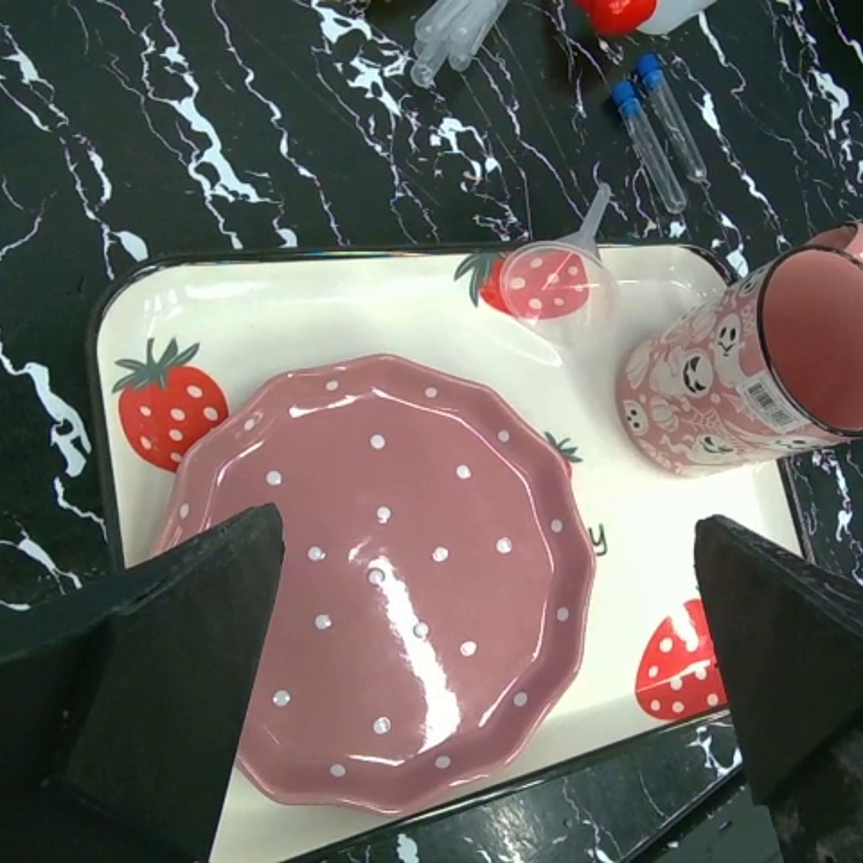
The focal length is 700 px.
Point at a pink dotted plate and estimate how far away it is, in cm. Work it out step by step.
Pixel: (423, 639)
Endpoints: (308, 370), (466, 780)
Apparent span = √((466 - 308)² + (780 - 370)²) = 439 px
Actual span ≈ 19.1 cm
Distance = focal length × actual span / apparent span = 700 × 19.1 / 439 = 30.5 cm
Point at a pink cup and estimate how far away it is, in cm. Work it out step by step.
Pixel: (759, 367)
Endpoints: (728, 288), (817, 446)
Apparent span = √((817 - 728)² + (446 - 288)²) = 181 px
Actual span ≈ 7.9 cm
Distance = focal length × actual span / apparent span = 700 × 7.9 / 181 = 30.6 cm
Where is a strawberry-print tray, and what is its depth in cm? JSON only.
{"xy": [193, 333], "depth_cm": 31.8}
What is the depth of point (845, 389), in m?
0.330
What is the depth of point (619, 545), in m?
0.375
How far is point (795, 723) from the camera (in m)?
0.101
